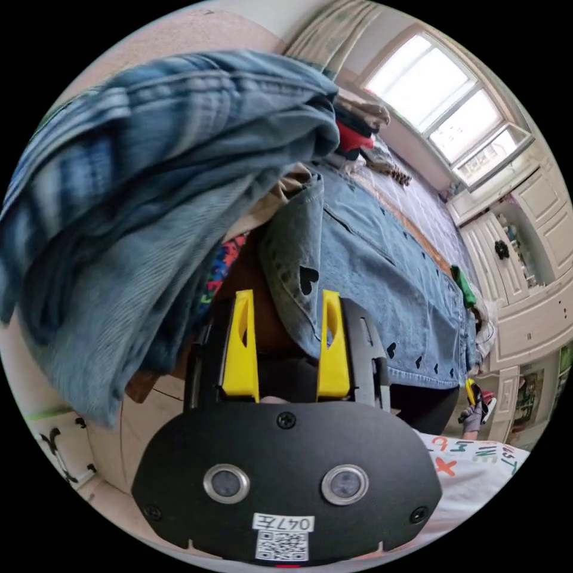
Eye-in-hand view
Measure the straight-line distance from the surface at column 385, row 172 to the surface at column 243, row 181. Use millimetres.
1983 millimetres
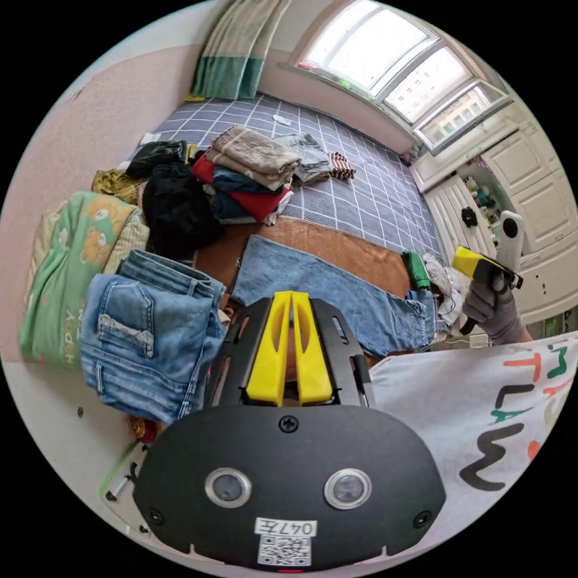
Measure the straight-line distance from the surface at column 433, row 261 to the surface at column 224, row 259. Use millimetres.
2376 millimetres
